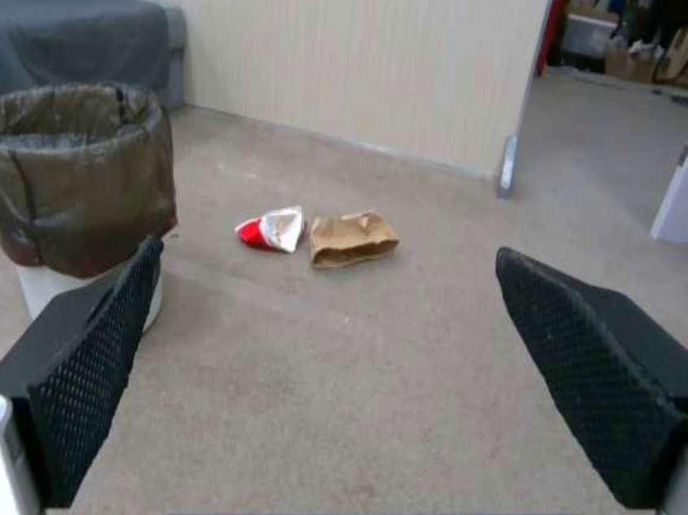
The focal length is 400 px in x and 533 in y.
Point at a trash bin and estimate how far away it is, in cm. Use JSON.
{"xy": [73, 186], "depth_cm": 48.3}
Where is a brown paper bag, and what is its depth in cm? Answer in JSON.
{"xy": [352, 237], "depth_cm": 88.1}
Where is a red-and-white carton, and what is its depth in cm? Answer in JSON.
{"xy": [271, 229], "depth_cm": 87.7}
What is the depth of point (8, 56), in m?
0.89
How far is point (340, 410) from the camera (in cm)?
58.0
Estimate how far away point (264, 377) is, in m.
0.61
